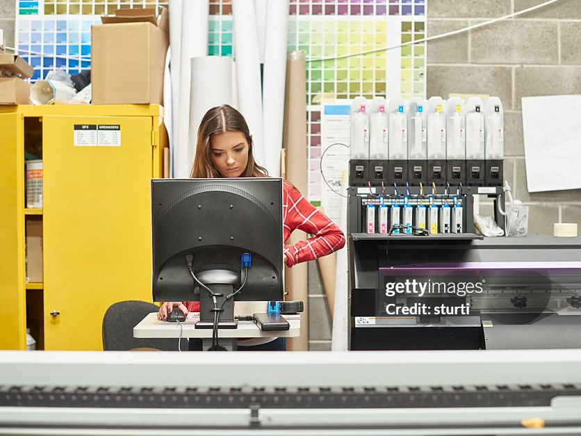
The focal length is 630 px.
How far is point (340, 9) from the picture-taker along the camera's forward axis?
3845mm

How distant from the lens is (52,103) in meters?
3.45

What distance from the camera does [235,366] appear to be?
2.57ft

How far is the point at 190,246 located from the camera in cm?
188

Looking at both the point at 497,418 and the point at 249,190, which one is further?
the point at 249,190

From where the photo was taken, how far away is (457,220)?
285cm

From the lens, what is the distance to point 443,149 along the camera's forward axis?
2908 millimetres

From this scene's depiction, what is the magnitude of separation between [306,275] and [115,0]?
2029 millimetres

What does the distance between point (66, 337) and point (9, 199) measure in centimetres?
78

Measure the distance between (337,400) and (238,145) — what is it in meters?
1.88

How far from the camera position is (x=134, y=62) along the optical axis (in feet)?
11.0

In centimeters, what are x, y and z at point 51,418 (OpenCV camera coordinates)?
(-30, 25, 79)

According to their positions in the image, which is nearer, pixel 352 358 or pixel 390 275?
pixel 352 358

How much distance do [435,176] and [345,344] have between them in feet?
3.64

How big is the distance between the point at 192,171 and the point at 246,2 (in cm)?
143

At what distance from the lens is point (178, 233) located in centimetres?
189

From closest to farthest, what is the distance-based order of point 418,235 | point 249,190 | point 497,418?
1. point 497,418
2. point 249,190
3. point 418,235

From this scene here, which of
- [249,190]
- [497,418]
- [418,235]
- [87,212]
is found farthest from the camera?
[87,212]

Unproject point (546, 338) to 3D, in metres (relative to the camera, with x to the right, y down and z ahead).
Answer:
(1.03, 0.49, 2.52)

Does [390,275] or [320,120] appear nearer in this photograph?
[390,275]

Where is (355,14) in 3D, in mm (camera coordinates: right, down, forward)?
(397, -1237, 3842)

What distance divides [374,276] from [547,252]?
71 cm

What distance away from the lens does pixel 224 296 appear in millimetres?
1911
